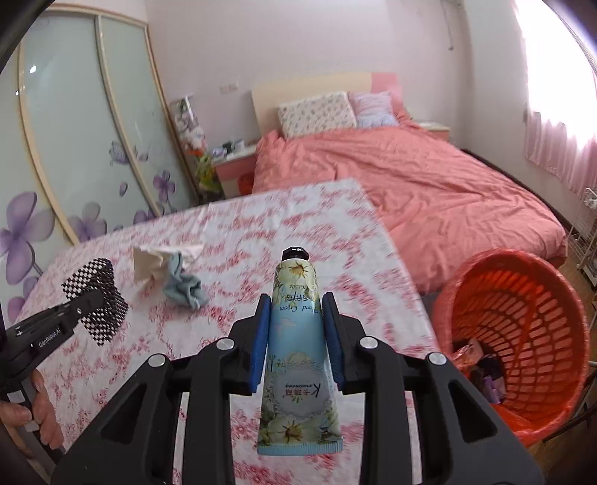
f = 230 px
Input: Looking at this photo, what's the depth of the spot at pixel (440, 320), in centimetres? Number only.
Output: 20.3
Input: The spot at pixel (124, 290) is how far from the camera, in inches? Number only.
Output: 12.5
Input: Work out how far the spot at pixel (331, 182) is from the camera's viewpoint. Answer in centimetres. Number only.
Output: 47.3
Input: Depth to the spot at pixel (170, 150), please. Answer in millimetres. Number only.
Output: 1848
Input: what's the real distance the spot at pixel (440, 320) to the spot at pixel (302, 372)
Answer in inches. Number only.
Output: 7.6
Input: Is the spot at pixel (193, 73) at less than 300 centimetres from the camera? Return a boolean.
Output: true
